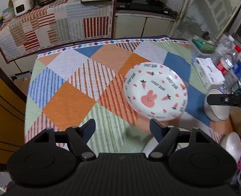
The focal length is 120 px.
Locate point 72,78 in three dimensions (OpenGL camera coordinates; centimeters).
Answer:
(-15.1, 6.0, -34.7)

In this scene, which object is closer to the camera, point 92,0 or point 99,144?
point 99,144

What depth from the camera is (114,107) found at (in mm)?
315

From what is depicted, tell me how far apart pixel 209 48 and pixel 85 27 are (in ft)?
3.430

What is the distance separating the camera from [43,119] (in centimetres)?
27.5

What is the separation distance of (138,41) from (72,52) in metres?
0.284

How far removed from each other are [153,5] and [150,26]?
10.56 inches

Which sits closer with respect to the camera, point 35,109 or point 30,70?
point 35,109

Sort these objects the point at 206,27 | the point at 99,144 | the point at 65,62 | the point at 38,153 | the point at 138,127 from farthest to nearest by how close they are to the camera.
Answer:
the point at 206,27
the point at 65,62
the point at 138,127
the point at 99,144
the point at 38,153

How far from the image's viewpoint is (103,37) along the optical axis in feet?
3.707

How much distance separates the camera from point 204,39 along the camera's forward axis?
404 mm

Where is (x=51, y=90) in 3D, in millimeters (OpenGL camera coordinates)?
(-213, 21, -319)

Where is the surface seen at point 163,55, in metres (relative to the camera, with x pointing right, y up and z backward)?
(0.178, 0.172, -0.438)

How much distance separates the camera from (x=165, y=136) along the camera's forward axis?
8.3 cm

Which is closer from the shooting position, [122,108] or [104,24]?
[122,108]

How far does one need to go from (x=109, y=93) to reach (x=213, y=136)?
0.375m

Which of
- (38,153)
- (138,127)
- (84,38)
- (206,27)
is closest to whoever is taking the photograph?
(38,153)

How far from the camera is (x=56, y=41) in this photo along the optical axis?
979mm

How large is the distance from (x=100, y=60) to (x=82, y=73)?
0.079 m

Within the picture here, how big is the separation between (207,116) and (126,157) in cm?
39.3

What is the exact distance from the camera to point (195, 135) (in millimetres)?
75

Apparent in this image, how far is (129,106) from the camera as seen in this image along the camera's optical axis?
320 mm

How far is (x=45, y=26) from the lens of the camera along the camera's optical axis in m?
0.786
